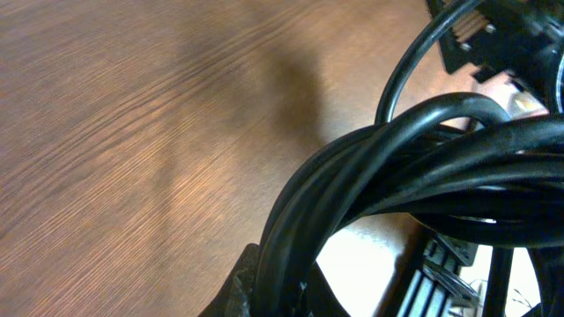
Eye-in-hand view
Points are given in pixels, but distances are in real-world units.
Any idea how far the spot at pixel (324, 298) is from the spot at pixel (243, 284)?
19 mm

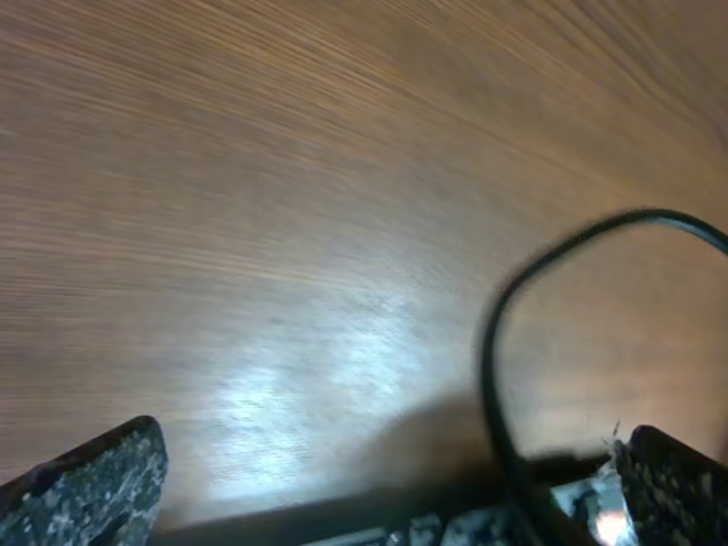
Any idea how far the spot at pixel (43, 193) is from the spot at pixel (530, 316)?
295 mm

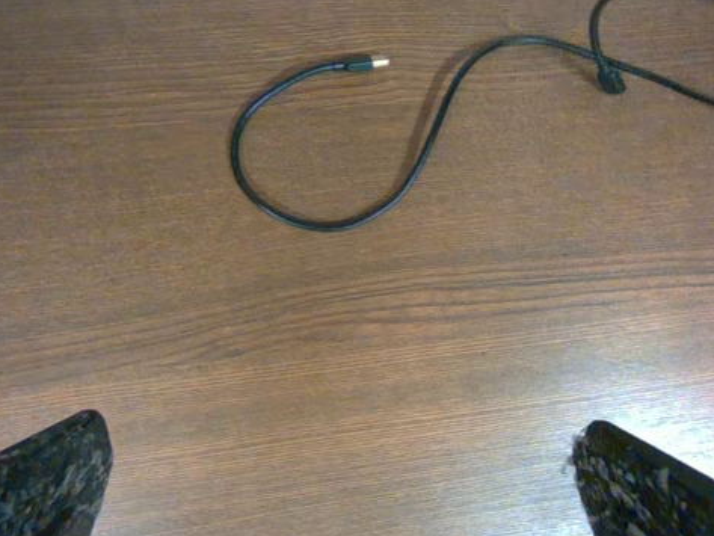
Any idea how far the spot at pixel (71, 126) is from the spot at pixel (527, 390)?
376 mm

